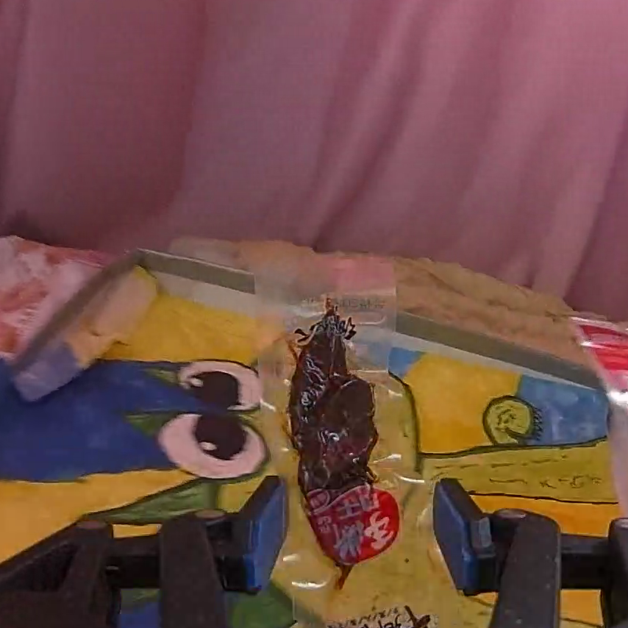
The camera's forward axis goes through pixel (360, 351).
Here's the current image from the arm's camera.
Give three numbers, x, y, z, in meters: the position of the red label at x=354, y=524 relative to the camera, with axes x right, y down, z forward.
(-0.002, 0.047, 0.151)
